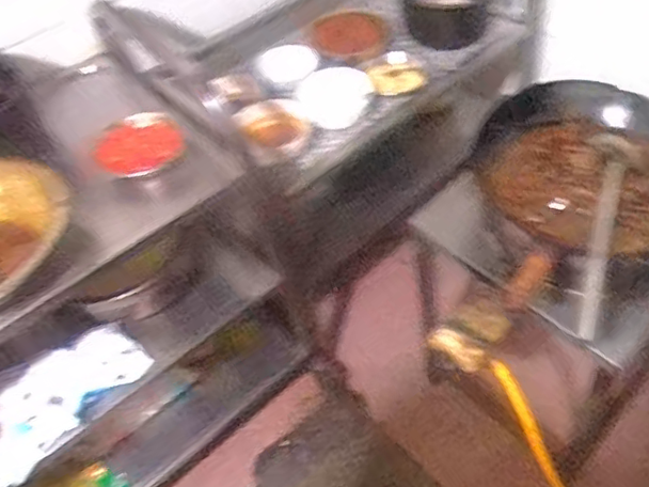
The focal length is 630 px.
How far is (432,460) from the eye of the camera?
1.539 m

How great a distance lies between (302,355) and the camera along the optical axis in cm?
156.6

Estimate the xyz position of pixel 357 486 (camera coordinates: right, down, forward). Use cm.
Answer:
(8.2, 56.9, 150.2)

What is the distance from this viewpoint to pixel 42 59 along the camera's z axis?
1.240 m

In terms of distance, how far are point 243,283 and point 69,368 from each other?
0.324m

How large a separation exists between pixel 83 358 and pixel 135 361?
0.269 feet

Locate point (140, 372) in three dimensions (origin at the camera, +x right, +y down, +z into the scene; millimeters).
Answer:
(-322, 229, 1202)

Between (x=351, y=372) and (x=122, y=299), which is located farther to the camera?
(x=351, y=372)

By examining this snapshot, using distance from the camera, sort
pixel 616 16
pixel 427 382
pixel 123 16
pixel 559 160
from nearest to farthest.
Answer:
pixel 559 160 < pixel 123 16 < pixel 427 382 < pixel 616 16

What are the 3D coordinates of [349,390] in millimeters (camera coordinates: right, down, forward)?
(70, 376, 1633)

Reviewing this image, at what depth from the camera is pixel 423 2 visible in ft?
4.940

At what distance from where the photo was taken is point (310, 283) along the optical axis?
152.1 cm

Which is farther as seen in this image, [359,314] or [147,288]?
[359,314]

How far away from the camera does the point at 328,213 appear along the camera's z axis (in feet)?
4.581

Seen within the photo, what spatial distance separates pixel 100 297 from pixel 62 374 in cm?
15.9

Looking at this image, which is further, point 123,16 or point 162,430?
point 162,430

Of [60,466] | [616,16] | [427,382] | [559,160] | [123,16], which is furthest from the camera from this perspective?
[616,16]

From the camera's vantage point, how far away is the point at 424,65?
128.9cm

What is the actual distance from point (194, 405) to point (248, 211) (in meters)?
0.565

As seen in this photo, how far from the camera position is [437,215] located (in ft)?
3.740

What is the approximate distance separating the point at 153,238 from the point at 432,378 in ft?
2.782

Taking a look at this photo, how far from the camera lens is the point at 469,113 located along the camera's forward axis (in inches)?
58.51

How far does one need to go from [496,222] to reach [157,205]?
56.0cm
